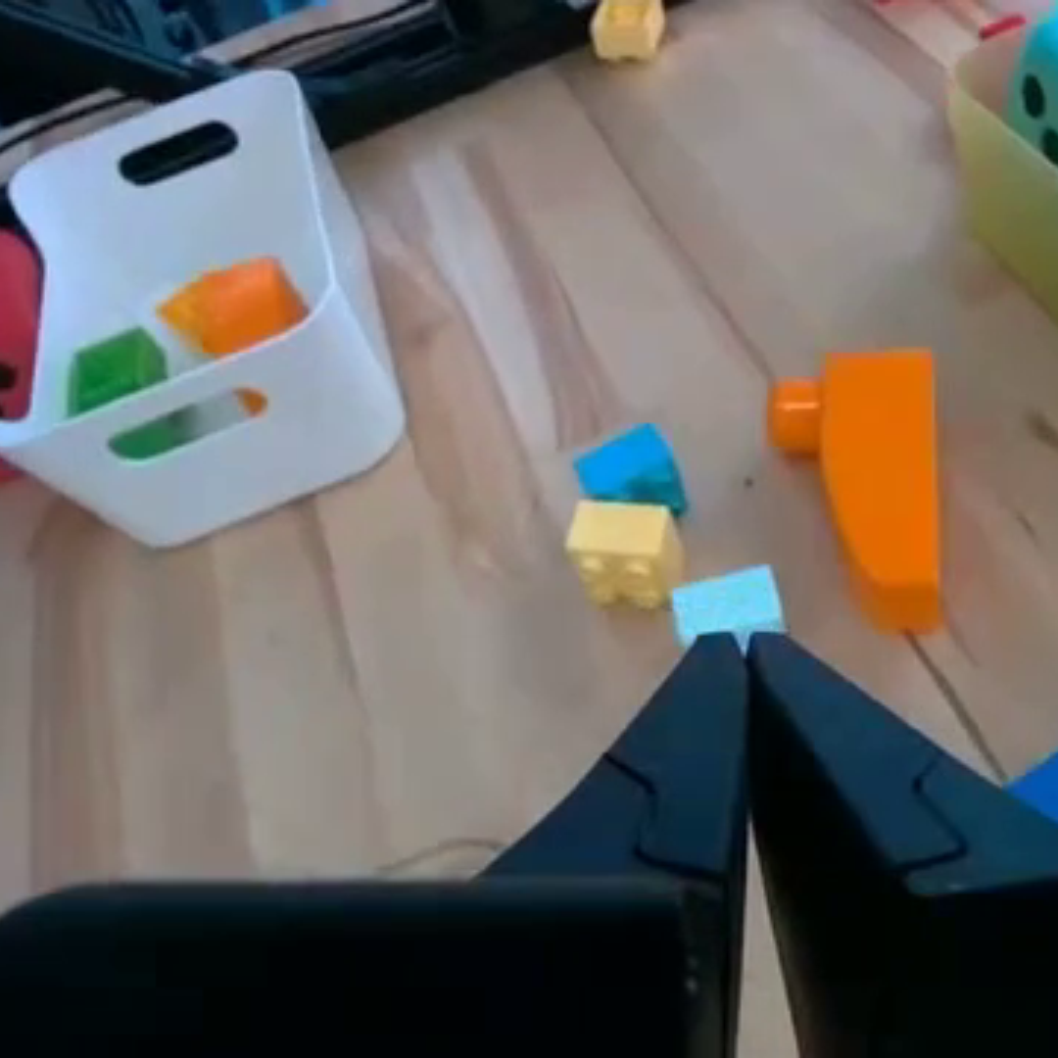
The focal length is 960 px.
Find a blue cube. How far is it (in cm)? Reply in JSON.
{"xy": [630, 471], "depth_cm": 32.6}
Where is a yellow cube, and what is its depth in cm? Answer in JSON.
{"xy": [624, 539], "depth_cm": 31.1}
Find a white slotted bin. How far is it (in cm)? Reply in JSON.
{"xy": [127, 236], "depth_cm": 46.8}
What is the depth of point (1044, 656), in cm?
29.4
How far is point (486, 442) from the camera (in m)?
0.39
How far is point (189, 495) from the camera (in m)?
0.37
